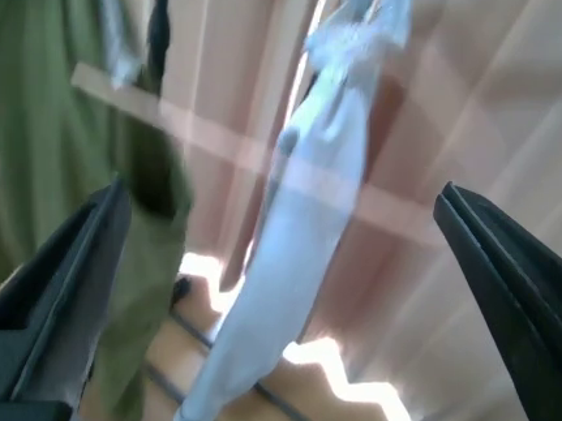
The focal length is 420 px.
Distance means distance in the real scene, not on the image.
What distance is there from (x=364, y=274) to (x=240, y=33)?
520 mm

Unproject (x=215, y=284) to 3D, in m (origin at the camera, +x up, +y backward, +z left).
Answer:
(-0.211, -1.194, 0.186)

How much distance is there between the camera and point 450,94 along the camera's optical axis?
0.597m

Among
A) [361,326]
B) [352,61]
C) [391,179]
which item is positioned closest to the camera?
[352,61]

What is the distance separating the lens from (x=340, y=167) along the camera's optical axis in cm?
32.1

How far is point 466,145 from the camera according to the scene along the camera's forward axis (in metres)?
0.629

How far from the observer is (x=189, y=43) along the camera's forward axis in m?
0.711

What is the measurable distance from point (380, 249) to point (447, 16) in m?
0.425

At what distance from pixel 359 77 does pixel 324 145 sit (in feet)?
0.174

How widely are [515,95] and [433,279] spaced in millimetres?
369

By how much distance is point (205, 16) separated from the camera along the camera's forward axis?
0.692 m

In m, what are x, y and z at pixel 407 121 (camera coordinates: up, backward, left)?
(0.132, -0.648, -0.187)

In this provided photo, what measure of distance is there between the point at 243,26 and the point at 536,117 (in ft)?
1.482

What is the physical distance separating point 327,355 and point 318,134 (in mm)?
903

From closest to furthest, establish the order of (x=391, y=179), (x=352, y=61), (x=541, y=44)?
1. (x=352, y=61)
2. (x=541, y=44)
3. (x=391, y=179)

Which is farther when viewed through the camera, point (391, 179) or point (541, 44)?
point (391, 179)

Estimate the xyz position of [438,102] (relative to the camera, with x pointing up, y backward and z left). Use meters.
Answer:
(0.152, -0.611, -0.220)

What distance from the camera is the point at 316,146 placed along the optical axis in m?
0.305

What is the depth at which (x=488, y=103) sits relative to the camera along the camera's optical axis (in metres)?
0.581

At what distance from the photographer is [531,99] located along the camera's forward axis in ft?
1.822

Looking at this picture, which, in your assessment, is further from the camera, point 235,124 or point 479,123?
point 235,124

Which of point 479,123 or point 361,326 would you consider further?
point 361,326

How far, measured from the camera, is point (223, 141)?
2.872 ft
